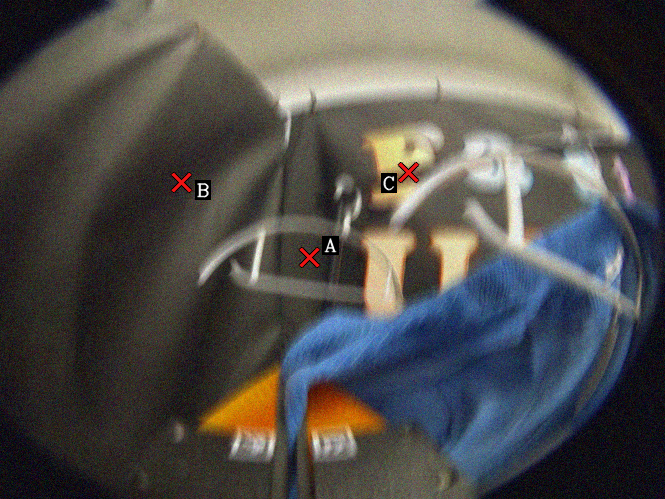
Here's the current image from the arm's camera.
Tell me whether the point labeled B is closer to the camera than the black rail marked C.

No

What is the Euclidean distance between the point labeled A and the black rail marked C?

21.3 inches

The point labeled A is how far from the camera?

30.7 inches

